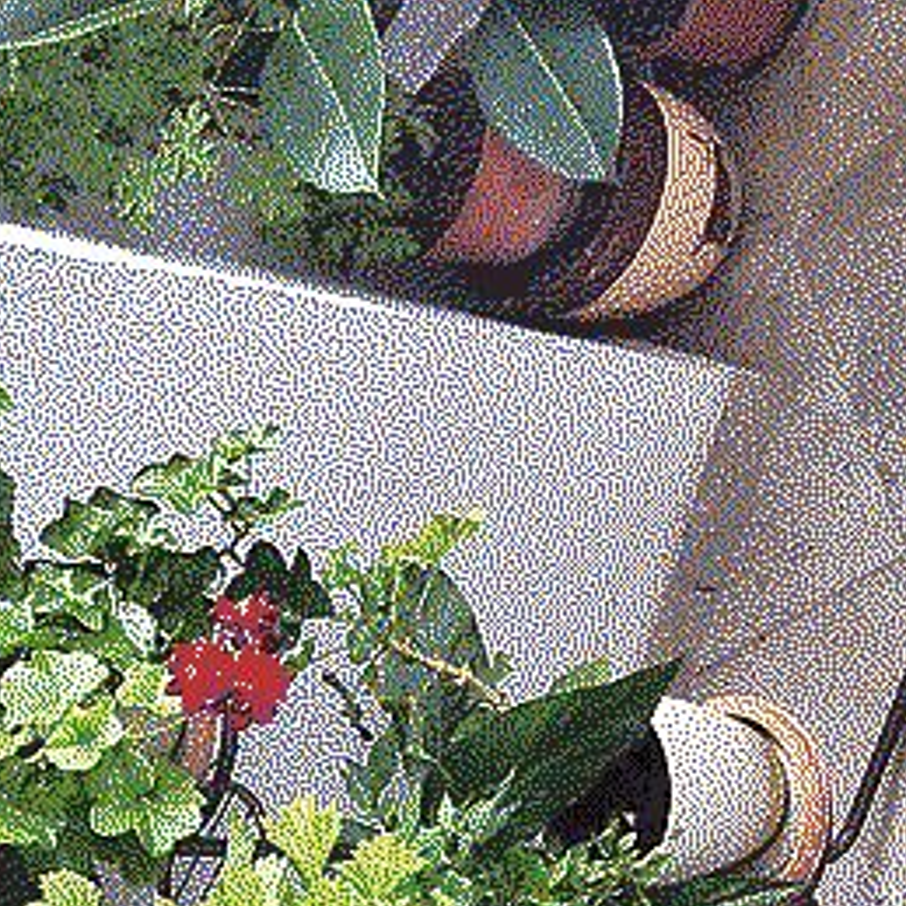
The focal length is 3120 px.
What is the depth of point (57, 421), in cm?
208.2
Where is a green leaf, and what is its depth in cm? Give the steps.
Pixel: (550, 746)
Opposite edges: (453, 795), (680, 666)
Apparent size = √((680 - 453)² + (795 - 666)²) = 261 px
Real size ≈ 15.2 cm
Distance from the camera = focal length · real size / apparent size = 3120 · 15.2 / 261 = 181.7 cm
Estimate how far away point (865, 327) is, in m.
2.20
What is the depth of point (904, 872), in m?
2.11
